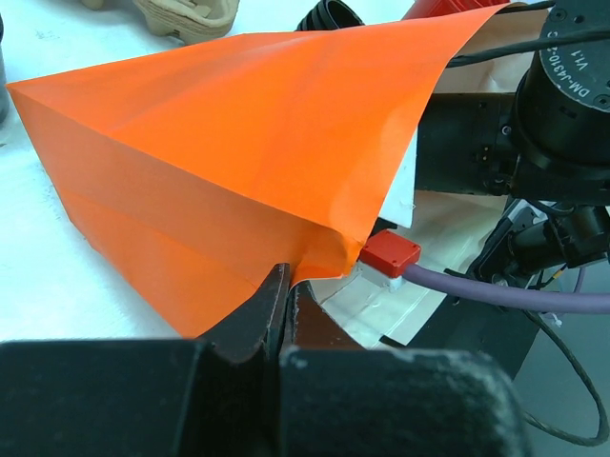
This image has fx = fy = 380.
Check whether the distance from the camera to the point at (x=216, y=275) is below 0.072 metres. no
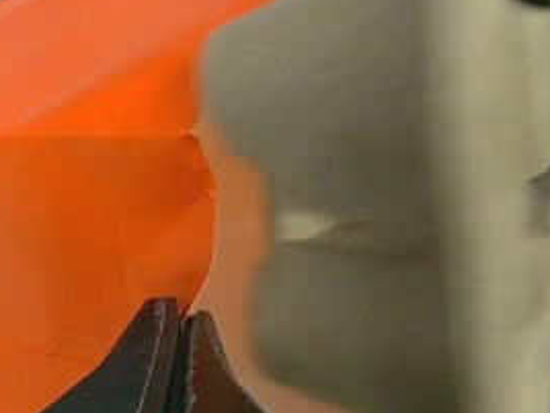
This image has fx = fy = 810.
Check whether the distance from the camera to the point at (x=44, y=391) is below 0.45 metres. yes
